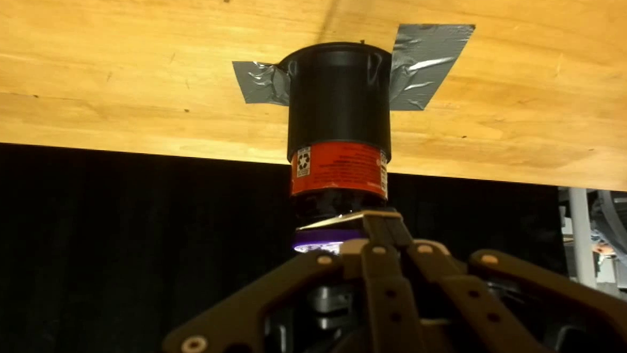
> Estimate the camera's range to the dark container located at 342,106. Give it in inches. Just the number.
10.7
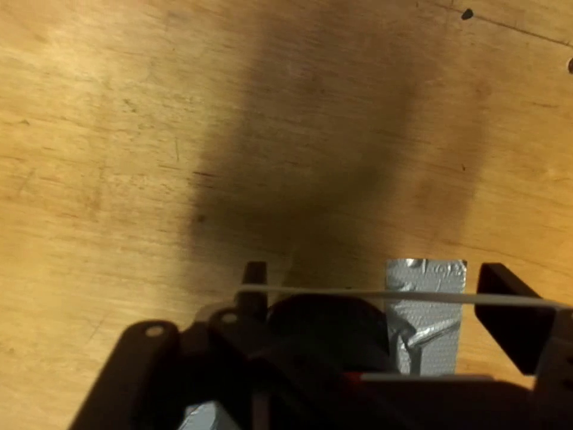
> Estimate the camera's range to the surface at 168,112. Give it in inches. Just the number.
9.0
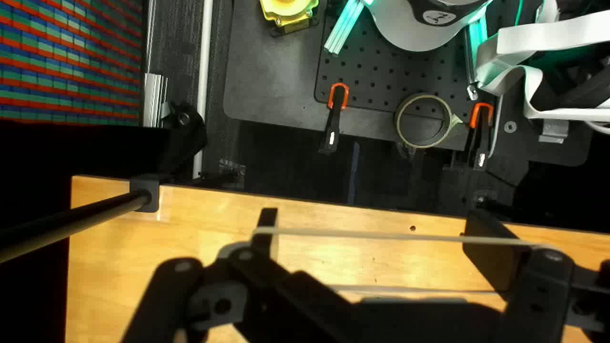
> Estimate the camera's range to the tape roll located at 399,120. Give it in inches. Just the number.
22.6
